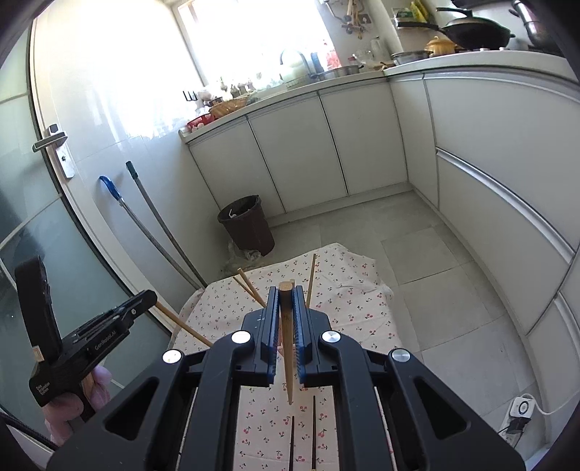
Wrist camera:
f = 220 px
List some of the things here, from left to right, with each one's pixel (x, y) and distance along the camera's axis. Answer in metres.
1. red bowl: [206, 119], 1.160 m
2. wicker basket: [220, 110], 1.126 m
3. brown trash can: [244, 219], 1.107 m
4. clear plastic bag: [245, 259], 1.194 m
5. metal basin: [349, 70], 0.987 m

